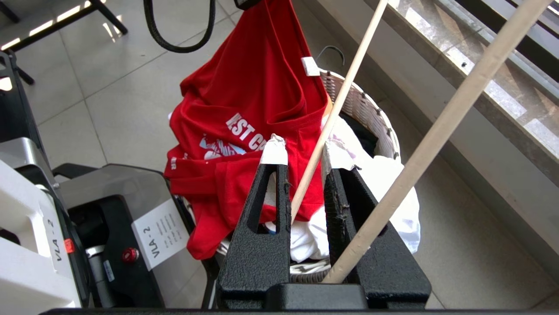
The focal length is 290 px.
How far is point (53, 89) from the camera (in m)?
1.084
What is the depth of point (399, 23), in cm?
62.7
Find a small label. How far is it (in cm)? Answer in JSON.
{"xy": [105, 263], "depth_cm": 55.6}
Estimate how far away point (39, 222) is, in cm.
37.0
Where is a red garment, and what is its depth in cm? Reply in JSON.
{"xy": [253, 96], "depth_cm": 43.3}
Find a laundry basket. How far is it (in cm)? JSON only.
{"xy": [360, 107], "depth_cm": 50.2}
